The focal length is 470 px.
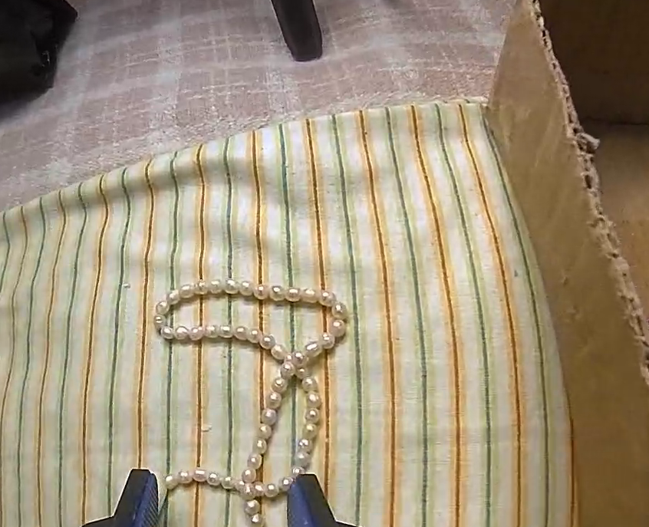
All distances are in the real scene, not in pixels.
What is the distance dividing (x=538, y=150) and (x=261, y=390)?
101 mm

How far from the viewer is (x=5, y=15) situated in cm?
16.5

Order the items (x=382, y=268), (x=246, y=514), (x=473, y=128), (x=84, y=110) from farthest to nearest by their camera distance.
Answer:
(x=84, y=110) → (x=473, y=128) → (x=382, y=268) → (x=246, y=514)

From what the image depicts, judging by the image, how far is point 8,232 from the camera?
6.21 inches

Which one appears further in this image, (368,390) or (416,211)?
(416,211)

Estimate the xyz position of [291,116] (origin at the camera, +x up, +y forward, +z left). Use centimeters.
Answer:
(5.5, 17.1, 1.0)

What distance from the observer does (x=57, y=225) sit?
0.514 feet

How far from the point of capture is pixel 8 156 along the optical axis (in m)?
0.179

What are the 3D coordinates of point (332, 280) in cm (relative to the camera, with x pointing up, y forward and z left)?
(-0.5, 14.0, -0.2)

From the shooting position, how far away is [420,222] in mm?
146

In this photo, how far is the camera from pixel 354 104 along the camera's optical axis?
0.171m

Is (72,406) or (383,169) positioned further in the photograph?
(383,169)

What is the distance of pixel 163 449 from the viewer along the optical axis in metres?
0.123

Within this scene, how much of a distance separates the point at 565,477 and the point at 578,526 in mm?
15

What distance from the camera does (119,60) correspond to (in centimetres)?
19.8

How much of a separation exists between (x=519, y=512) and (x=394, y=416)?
0.046 m

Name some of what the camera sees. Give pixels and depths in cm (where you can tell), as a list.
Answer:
- long limp white pearl necklace (288, 368)
- open brown cardboard box (564, 149): 9.2 cm

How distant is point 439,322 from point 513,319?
24mm
